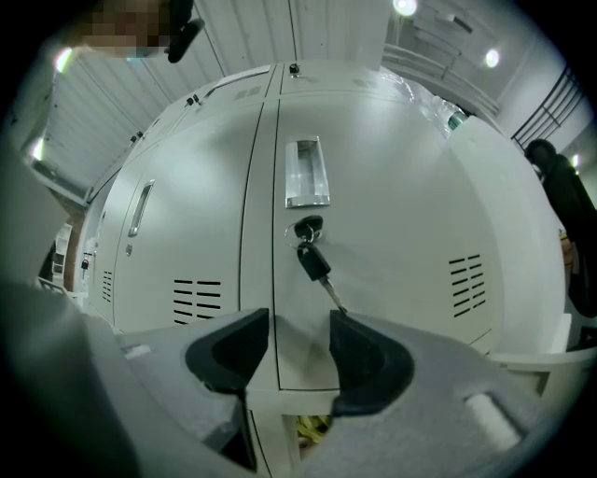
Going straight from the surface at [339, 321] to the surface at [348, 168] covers 0.14 metres.
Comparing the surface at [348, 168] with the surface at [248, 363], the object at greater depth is the surface at [348, 168].
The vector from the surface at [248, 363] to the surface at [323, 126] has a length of 0.25 metres.
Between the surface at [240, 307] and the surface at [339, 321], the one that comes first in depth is the surface at [339, 321].
